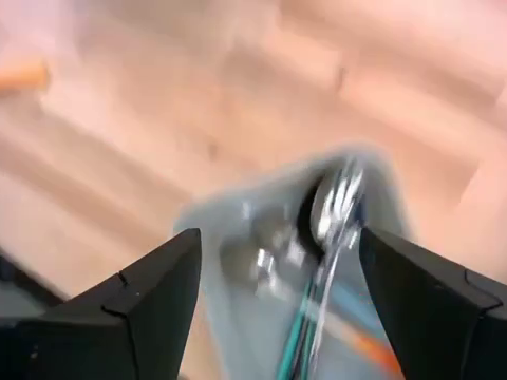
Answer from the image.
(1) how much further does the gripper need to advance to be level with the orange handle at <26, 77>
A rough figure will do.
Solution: 24 centimeters
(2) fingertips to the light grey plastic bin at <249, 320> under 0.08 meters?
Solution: no
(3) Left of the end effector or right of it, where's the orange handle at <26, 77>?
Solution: left
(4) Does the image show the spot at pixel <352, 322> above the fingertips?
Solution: no
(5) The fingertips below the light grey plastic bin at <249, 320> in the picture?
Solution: no
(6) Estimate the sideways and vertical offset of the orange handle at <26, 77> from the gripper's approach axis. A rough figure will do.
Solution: 22 centimeters left and 4 centimeters up
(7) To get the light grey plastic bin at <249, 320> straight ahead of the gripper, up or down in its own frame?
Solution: down
